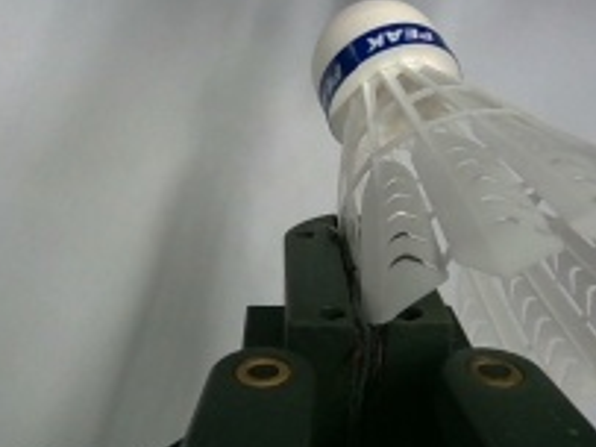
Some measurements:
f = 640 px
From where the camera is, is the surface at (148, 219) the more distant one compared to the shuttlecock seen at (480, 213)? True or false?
true

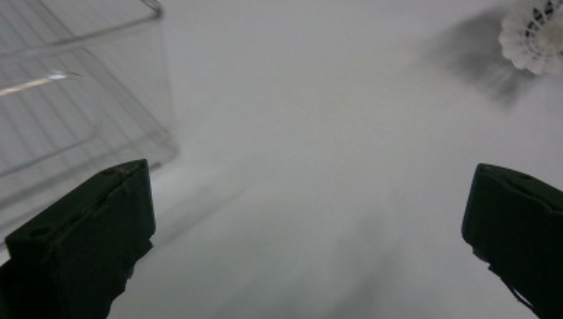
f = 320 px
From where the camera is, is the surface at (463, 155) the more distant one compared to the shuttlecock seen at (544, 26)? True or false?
false

